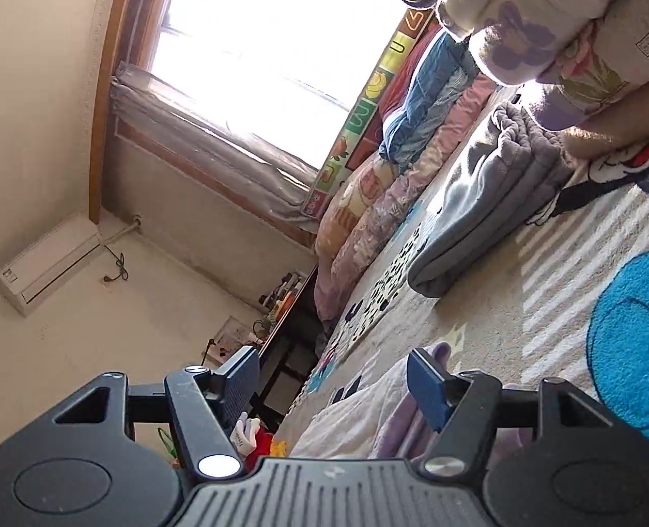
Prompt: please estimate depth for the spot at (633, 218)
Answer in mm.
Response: 168 millimetres.

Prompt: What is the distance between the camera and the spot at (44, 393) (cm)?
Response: 161.9 centimetres.

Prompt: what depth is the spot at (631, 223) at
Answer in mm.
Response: 169 millimetres.

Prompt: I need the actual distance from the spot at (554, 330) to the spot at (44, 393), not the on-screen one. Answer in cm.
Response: 230.5 centimetres.

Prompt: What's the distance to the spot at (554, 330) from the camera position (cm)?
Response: 20.0 centimetres.

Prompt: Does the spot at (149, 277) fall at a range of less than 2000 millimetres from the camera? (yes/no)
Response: No.

